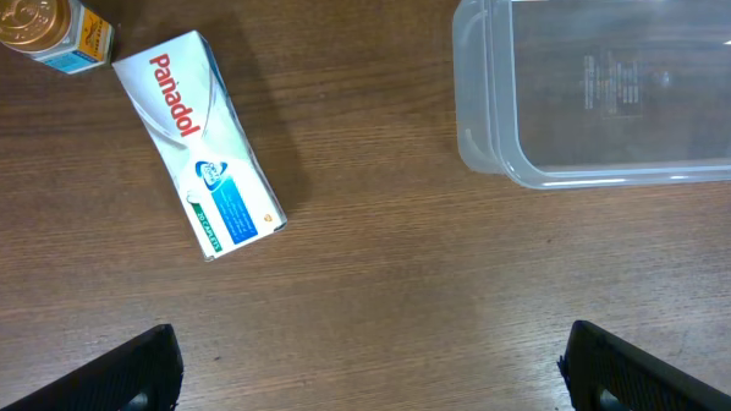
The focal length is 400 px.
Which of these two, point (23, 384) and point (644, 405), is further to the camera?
point (23, 384)

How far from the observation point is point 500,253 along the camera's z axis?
27.0 cm

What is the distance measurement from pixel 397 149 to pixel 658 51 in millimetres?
197

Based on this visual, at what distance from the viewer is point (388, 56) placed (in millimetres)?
259

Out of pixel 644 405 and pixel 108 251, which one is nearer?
pixel 644 405

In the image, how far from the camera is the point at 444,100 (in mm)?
263

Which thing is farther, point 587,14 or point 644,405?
point 587,14

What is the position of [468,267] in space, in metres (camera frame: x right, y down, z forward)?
(0.071, 0.042, 0.269)

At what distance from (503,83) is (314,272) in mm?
163

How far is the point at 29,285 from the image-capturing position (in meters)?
0.25

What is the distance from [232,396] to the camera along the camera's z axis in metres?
0.26

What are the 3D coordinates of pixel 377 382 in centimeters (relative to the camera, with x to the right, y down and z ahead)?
(0.8, 12.0, 26.9)

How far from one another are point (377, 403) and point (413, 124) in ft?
0.62

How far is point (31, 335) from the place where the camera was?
25.4cm

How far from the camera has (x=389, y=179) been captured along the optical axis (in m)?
0.26

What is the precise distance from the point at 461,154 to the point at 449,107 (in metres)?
0.03

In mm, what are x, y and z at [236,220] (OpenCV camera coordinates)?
(-72, 9, 225)

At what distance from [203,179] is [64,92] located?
0.11m

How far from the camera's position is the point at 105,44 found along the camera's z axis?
239 mm

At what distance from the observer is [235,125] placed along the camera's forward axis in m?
0.23

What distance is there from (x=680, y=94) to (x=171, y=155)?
0.34m
